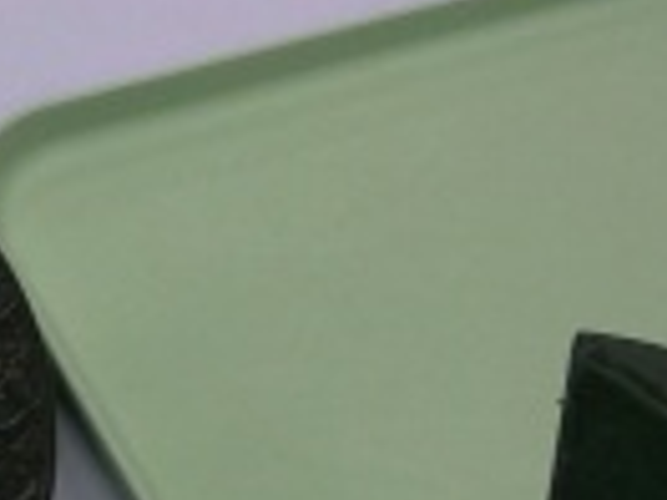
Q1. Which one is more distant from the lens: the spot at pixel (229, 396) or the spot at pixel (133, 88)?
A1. Probably the spot at pixel (133, 88).

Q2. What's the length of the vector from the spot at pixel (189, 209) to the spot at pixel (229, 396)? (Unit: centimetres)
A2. My estimate is 6 centimetres.

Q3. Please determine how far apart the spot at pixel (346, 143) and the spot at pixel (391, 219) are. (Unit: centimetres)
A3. Approximately 3 centimetres.

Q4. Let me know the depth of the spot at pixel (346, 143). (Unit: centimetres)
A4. 32 centimetres from the camera.

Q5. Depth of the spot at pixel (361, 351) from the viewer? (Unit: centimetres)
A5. Approximately 27 centimetres.

